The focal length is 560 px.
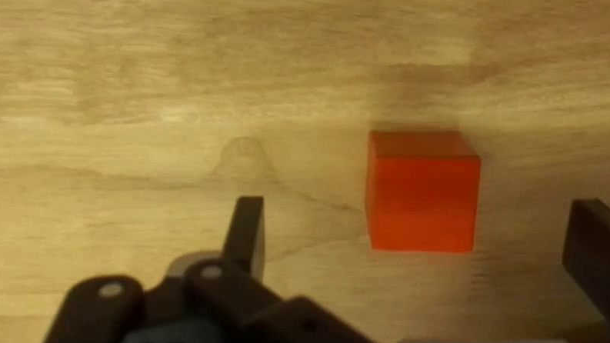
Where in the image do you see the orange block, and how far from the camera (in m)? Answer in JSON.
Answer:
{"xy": [425, 205], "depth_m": 0.176}

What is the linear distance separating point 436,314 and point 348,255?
1.71 inches

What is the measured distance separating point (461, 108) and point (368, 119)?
0.032 m

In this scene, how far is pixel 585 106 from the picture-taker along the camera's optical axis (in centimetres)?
19.6

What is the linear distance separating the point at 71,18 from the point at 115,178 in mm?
58

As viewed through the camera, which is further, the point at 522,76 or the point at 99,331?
the point at 522,76

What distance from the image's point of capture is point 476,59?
19.1 cm

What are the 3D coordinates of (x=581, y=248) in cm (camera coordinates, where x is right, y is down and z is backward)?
(7.4, 2.0, -15.2)

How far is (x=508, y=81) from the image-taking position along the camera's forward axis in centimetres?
19.4

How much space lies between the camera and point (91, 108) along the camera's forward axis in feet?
0.655

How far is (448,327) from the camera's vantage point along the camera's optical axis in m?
0.226

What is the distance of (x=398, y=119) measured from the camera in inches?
7.83

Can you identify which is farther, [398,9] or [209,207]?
[209,207]

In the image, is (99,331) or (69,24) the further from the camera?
(69,24)

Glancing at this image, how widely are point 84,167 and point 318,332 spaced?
14.5 cm

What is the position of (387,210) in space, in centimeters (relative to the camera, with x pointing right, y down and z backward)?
(2.6, 1.2, -17.8)

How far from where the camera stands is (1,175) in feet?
0.684

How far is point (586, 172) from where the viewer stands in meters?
0.204
